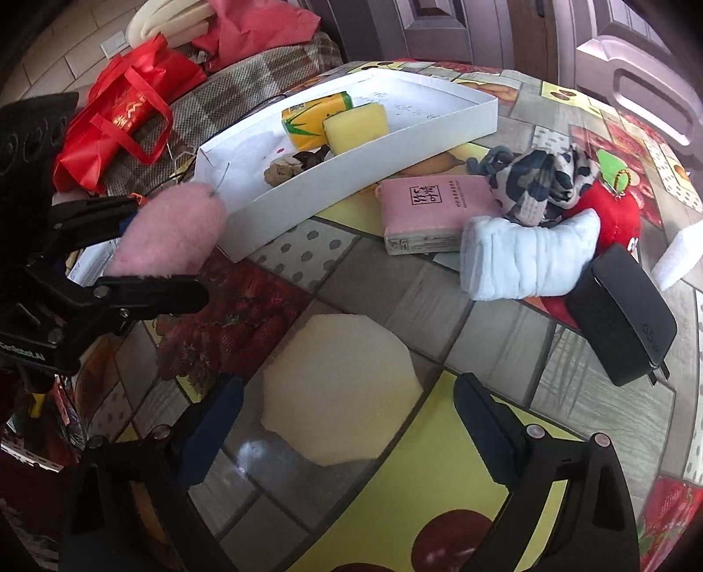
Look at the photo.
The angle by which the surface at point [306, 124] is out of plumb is 2 deg.
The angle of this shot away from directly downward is 37 deg.
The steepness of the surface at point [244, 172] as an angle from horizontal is 3 deg.
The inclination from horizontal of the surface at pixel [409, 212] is 9 deg.
